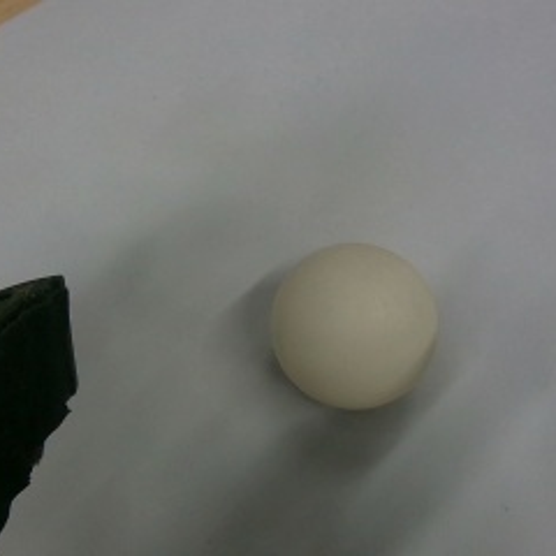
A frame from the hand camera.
Verify: width of the cream ball @ [353, 325] > 2 cm?

yes

I'd like the distance from the camera to the cream ball @ [353, 325]. Report lengths in centimeters. No need to be exact.

11

